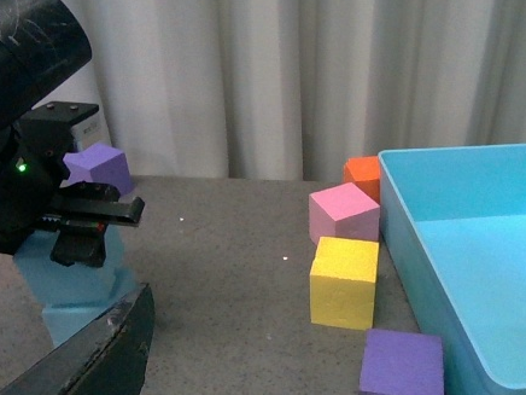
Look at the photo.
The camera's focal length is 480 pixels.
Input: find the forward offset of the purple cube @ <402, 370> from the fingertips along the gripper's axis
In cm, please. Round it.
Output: Approximately 16 centimetres.
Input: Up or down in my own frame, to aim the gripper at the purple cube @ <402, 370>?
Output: Down.
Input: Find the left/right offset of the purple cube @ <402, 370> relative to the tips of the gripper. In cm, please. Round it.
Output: Right by 6 centimetres.
